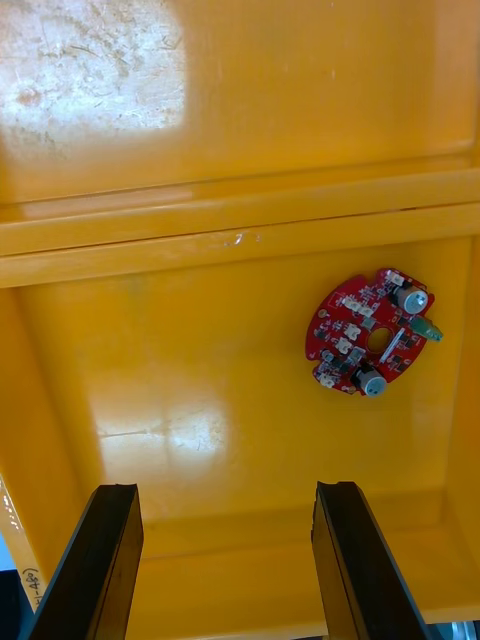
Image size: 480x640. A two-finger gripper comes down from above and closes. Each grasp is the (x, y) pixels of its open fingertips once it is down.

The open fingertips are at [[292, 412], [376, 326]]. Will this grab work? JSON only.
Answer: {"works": false, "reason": "finger_hits_object"}

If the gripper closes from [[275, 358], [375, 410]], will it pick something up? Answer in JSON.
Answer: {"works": false, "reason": "slips"}

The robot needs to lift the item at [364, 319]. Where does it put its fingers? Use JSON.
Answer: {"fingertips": [[330, 274], [445, 322]]}

